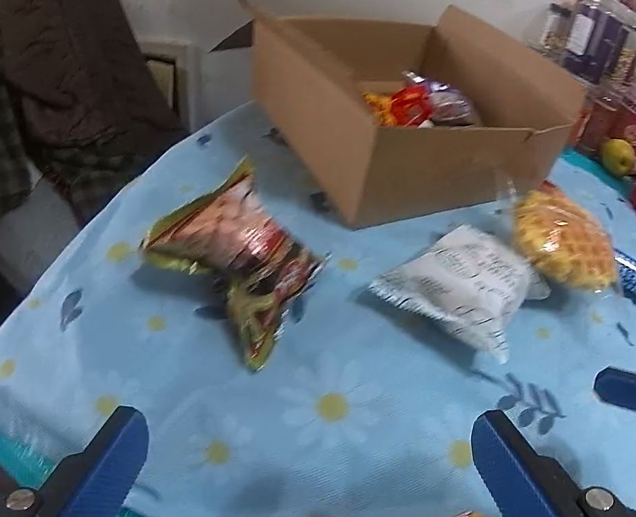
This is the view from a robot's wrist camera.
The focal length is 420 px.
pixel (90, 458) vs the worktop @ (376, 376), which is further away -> The worktop @ (376, 376), it's more distant.
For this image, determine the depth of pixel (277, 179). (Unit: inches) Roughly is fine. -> Around 13in.
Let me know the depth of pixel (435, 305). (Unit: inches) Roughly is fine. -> I'd say 9in.
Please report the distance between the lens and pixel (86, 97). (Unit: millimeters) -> Roughly 657mm from the viewpoint.
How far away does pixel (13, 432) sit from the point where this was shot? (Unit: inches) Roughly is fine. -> About 6in from the camera.
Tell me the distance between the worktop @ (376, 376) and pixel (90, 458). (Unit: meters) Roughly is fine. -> Straight line: 0.16m.
